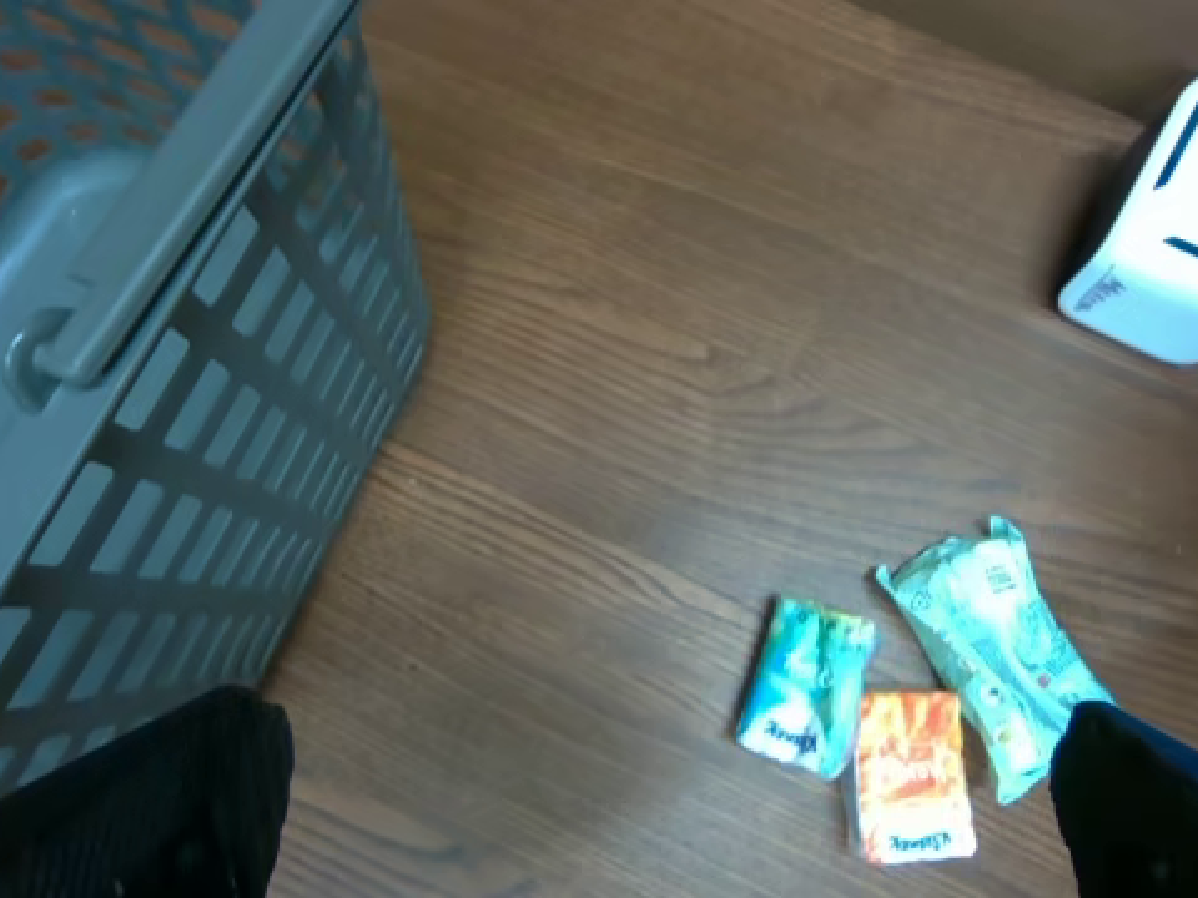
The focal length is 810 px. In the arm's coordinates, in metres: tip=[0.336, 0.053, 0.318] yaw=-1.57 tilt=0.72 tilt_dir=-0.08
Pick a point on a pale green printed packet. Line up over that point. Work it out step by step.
Pale green printed packet: at (964, 589)
Spot straight below the gripper: (617, 684)
Error right in the picture ≈ 0.172 m
Error up in the picture ≈ 0.047 m
Picture right, in the arm's axes = (cos(yaw), sin(yaw)) = (cos(-1.57), sin(-1.57)) = (0.001, -1.000)
Picture up, in the arm's axes = (-sin(yaw), cos(yaw)) = (1.000, 0.001)
Move = error right × picture right + error up × picture up = 0.172 × (0.001, -1.000) + 0.047 × (1.000, 0.001) = (0.047, -0.172) m
Goal = tip + move = (0.336, 0.053) + (0.047, -0.172) = (0.383, -0.119) m
Length of the move = √(0.047² + (-0.172)²) = 0.178 m
Already lined up (within 0.02 m)? 0.178 ≥ 0.02, so no
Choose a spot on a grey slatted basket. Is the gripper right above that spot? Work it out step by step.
Grey slatted basket: at (148, 310)
Spot straight below the gripper: (617, 684)
Error right in the picture ≈ -0.100 m
Error up in the picture ≈ 0.077 m
Picture right, in the arm's axes = (cos(yaw), sin(yaw)) = (cos(-1.57), sin(-1.57)) = (0.001, -1.000)
Picture up, in the arm's axes = (-sin(yaw), cos(yaw)) = (1.000, 0.001)
Move = error right × picture right + error up × picture up = -0.100 × (0.001, -1.000) + 0.077 × (1.000, 0.001) = (0.077, 0.100) m
Goal = tip + move = (0.336, 0.053) + (0.077, 0.100) = (0.413, 0.153) m
Length of the move = √(0.077² + 0.100²) = 0.126 m
Lined up (within 0.02 m)? 0.126 ≥ 0.02, so no
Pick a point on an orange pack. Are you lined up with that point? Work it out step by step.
Orange pack: at (907, 774)
Spot straight below the gripper: (617, 684)
Error right in the picture ≈ 0.136 m
Error up in the picture ≈ -0.040 m
Picture right, in the arm's axes = (cos(yaw), sin(yaw)) = (cos(-1.57), sin(-1.57)) = (0.001, -1.000)
Picture up, in the arm's axes = (-sin(yaw), cos(yaw)) = (1.000, 0.001)
Move = error right × picture right + error up × picture up = 0.136 × (0.001, -1.000) + (-0.040) × (1.000, 0.001) = (-0.040, -0.136) m
Goal = tip + move = (0.336, 0.053) + (-0.040, -0.136) = (0.296, -0.083) m
Length of the move = √((-0.040)² + (-0.136)²) = 0.142 m
Lined up (within 0.02 m)? 0.142 ≥ 0.02, so no
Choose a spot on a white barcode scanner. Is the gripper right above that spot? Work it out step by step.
White barcode scanner: at (1191, 253)
Spot straight below the gripper: (617, 684)
Error right in the picture ≈ 0.286 m
Error up in the picture ≈ 0.214 m
Picture right, in the arm's axes = (cos(yaw), sin(yaw)) = (cos(-1.57), sin(-1.57)) = (0.001, -1.000)
Picture up, in the arm's axes = (-sin(yaw), cos(yaw)) = (1.000, 0.001)
Move = error right × picture right + error up × picture up = 0.286 × (0.001, -1.000) + 0.214 × (1.000, 0.001) = (0.214, -0.286) m
Goal = tip + move = (0.336, 0.053) + (0.214, -0.286) = (0.550, -0.233) m
Length of the move = √(0.214² + (-0.286)²) = 0.357 m
Lined up (within 0.02 m)? 0.357 ≥ 0.02, so no
